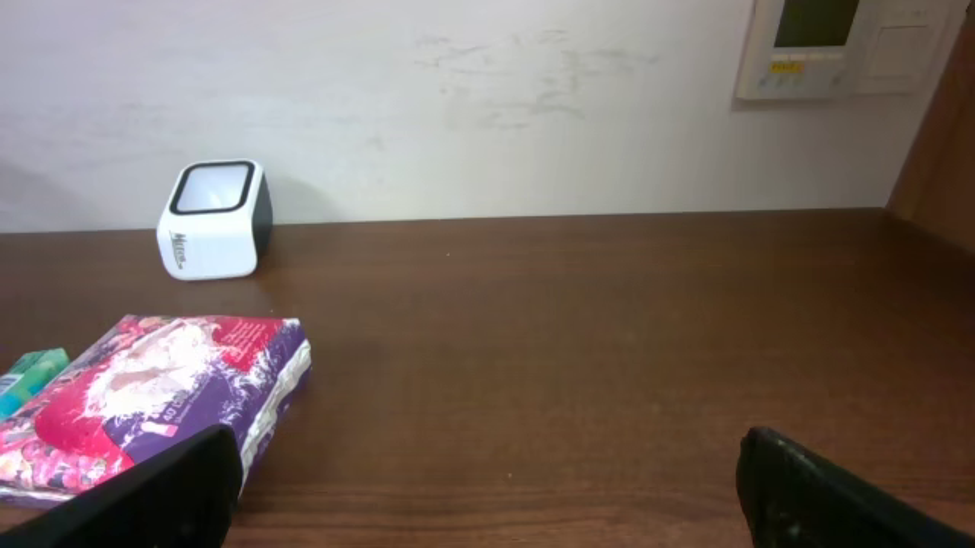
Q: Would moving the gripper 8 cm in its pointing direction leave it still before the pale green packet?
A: yes
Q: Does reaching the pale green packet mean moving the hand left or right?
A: left
